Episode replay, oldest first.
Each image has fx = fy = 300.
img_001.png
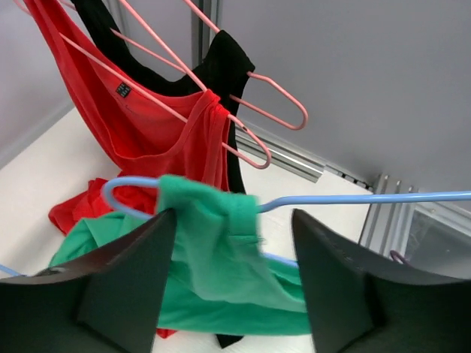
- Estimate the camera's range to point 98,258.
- 8.6 cm
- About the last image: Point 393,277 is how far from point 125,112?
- 42.0 cm
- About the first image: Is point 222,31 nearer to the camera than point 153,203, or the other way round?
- Point 222,31
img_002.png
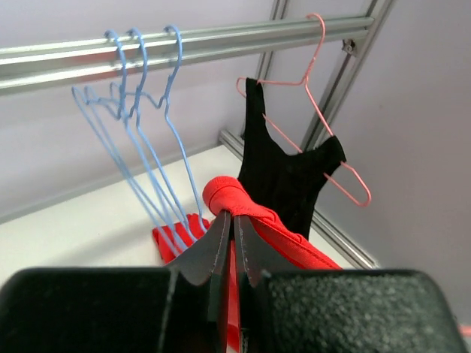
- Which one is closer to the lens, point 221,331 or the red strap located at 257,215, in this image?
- Point 221,331
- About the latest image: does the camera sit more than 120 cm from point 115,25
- No
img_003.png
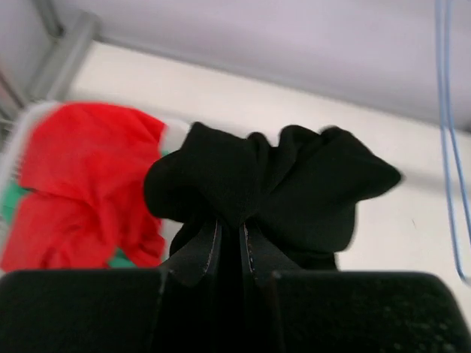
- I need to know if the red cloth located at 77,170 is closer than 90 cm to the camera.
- Yes
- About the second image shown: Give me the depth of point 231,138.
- 98.6 cm
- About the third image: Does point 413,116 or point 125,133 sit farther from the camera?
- Point 413,116
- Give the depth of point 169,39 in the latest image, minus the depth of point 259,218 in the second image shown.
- 52.7 cm
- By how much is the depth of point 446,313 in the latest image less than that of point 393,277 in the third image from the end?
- 3.4 cm
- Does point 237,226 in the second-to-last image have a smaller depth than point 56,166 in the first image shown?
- Yes
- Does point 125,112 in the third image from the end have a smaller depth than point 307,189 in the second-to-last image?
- Yes
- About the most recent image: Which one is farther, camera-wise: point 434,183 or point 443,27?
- Point 434,183
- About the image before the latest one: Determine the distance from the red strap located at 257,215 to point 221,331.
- 8.2 cm
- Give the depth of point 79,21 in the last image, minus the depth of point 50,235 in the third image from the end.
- 9.6 cm
